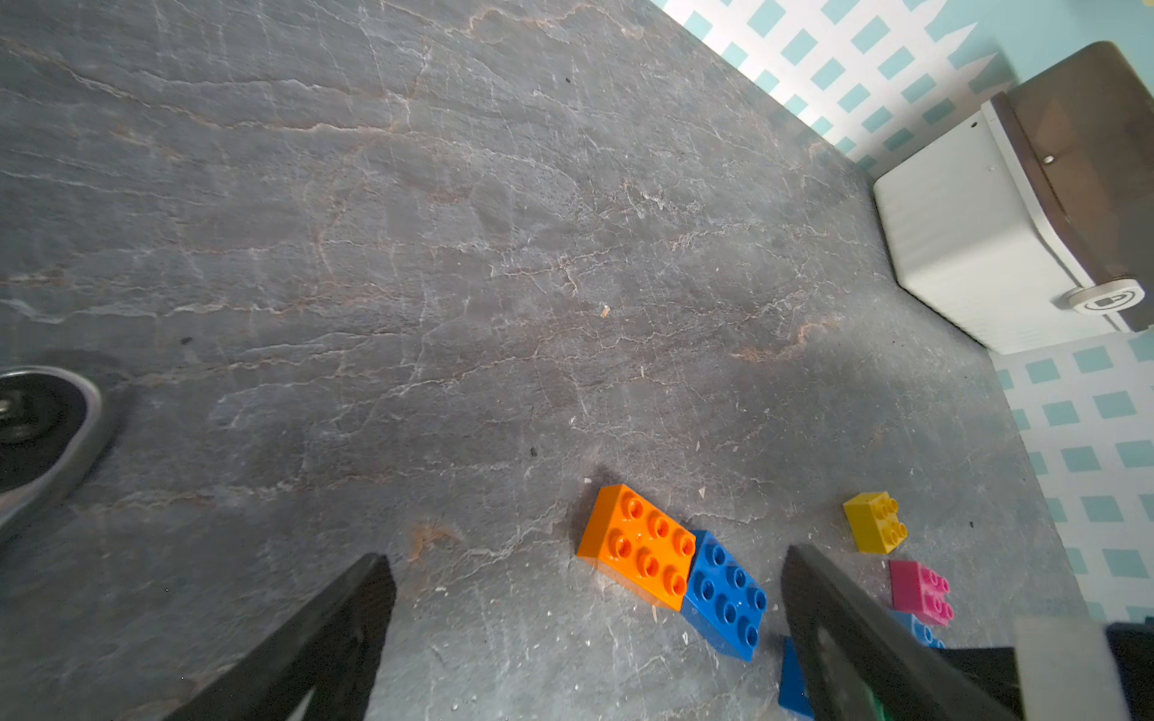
**Question:** Suppose someone stood far beyond both objects, looking straight back toward the camera. Which would be farther from them, the orange brick at pixel 635,544 or the pink brick at pixel 919,587?
**Answer:** the orange brick

**Question:** If you packed items into a bag while scanning the picture left to right, would the pink brick at pixel 919,587 go in after the orange brick at pixel 635,544?
**Answer:** yes

**Question:** Measured horizontally, which side edge of the photo is a longer distance from the pink brick at pixel 919,587: left or right?
**Answer:** left

**Question:** Would the orange brick at pixel 635,544 need a longer hook than the pink brick at pixel 919,587 to pull it in to the camera?
**Answer:** no

